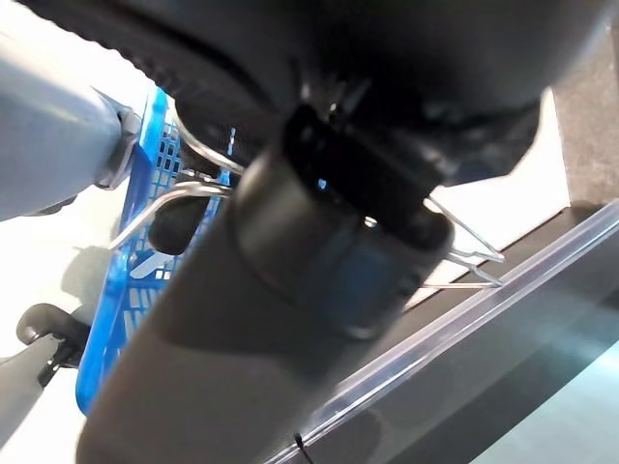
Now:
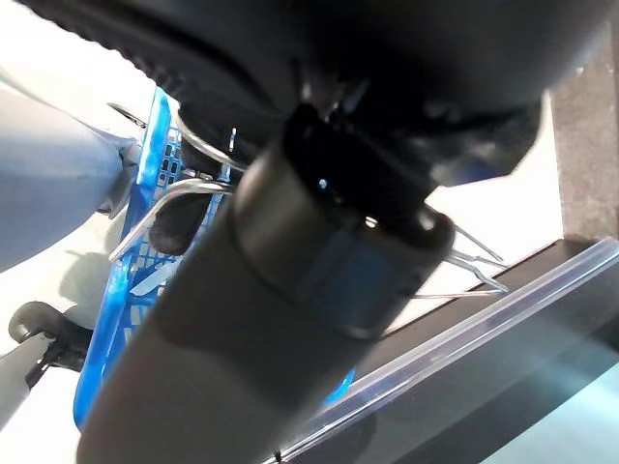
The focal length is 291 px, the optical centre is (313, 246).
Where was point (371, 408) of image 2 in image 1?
[384, 390]
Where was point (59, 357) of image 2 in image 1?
[69, 358]
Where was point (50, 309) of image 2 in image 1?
[58, 311]
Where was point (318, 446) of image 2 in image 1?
[336, 430]
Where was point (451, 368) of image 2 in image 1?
[463, 343]
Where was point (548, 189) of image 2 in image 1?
[552, 157]
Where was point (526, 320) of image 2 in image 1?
[537, 290]
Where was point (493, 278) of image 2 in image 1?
[501, 252]
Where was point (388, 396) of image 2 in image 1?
[400, 378]
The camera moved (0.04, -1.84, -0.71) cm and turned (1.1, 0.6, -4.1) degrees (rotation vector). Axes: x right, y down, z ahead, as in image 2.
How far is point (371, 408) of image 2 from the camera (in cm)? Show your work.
In image 1: (384, 390)
Lens distortion: small
With the camera's turn undone = (384, 390) rotated by (-1.1, -0.6, 4.1) degrees = (371, 401)
Disparity in y = 401 - 408 = -7 px, too small to triangulate
Depth: about 48.2 cm
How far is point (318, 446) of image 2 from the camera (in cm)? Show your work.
In image 1: (336, 430)
Lens distortion: small
With the camera's turn undone = (336, 430) rotated by (-1.1, -0.6, 4.1) degrees = (320, 439)
Disparity in y = 439 - 446 = -7 px, too small to triangulate
Depth: about 46.2 cm
